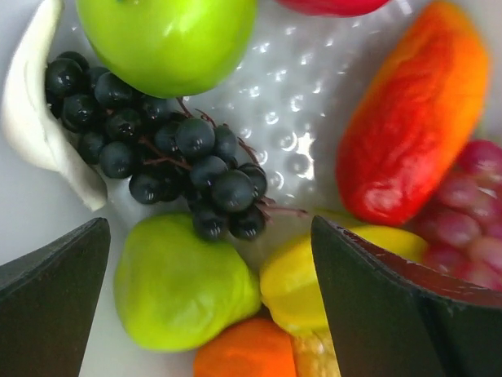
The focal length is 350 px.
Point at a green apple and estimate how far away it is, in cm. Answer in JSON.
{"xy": [168, 32], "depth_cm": 13.1}
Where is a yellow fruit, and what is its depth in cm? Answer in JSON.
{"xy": [290, 290], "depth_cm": 18.2}
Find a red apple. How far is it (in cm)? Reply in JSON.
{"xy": [343, 1], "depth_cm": 14.6}
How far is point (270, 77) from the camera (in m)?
0.20
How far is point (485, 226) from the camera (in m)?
0.17
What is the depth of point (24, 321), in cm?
8.2
